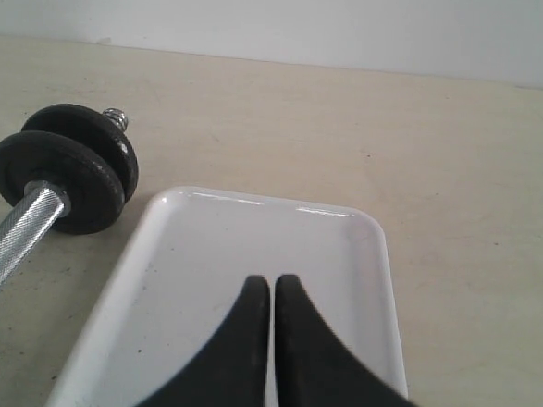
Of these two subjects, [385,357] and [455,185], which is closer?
[385,357]

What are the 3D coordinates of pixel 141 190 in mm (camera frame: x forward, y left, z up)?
(410, 116, 12)

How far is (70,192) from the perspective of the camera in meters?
0.319

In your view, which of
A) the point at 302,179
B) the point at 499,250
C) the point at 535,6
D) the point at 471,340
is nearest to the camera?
the point at 471,340

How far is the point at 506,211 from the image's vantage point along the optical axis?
430 millimetres

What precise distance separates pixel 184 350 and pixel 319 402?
243 millimetres

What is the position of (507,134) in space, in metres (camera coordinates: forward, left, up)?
(0.545, -0.283, 0.083)

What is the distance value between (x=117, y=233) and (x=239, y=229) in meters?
0.096

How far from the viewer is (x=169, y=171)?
433mm

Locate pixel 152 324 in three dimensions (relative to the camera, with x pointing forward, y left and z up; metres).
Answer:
(0.305, 0.078, -0.079)

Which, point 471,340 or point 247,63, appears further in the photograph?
point 247,63

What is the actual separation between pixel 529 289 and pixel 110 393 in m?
0.306

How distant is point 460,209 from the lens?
42.5cm

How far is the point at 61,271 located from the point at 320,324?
11.46 inches

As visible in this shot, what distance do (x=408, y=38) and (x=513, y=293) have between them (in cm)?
39.9

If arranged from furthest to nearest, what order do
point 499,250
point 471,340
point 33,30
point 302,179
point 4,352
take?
point 33,30, point 302,179, point 499,250, point 471,340, point 4,352

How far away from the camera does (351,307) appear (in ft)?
1.072

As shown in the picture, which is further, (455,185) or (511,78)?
(511,78)

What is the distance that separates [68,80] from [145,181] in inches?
9.04

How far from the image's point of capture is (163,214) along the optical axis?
38.4cm

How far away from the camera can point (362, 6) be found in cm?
59.4

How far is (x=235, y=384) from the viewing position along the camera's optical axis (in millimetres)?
71

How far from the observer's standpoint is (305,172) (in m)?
0.451
